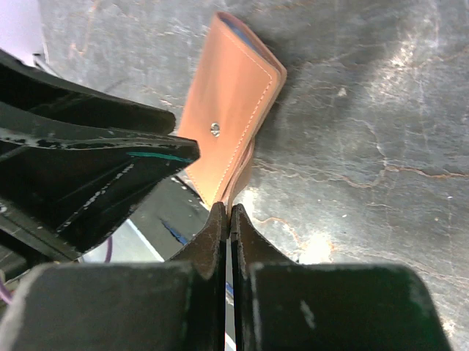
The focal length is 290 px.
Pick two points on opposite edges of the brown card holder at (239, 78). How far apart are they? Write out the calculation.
Real span: about 10.8 cm
Opposite edges: (199, 193), (254, 34)
Apparent span = sqrt((254 - 199)^2 + (193 - 34)^2) = 168 px
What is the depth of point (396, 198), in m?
0.138
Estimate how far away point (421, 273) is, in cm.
13.8
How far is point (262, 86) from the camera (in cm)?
14.4
